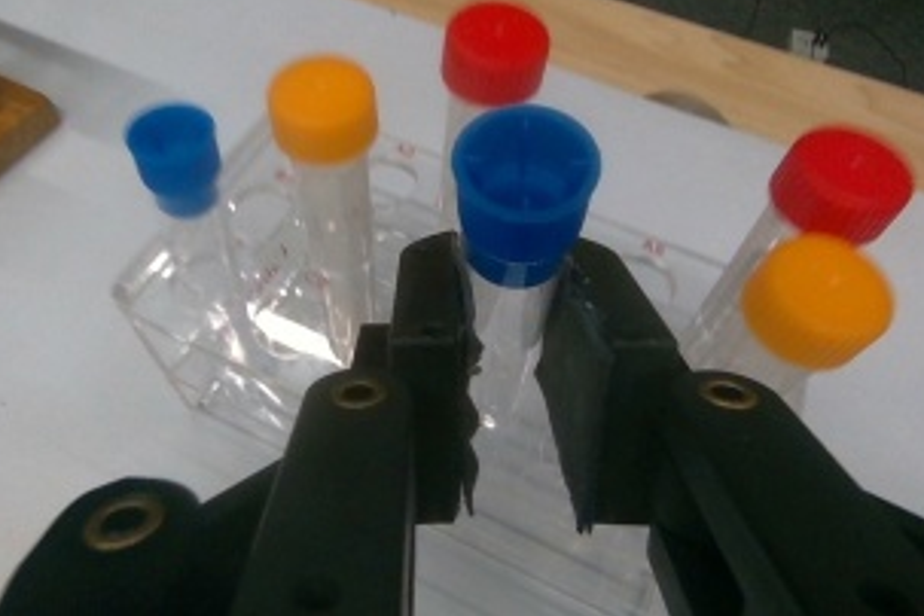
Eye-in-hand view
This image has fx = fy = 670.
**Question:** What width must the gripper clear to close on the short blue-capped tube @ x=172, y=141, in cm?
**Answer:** 1.4 cm.

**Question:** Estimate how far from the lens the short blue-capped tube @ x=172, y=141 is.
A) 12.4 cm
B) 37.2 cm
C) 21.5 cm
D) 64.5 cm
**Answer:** A) 12.4 cm

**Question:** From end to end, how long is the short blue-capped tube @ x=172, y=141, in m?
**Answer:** 0.022 m.

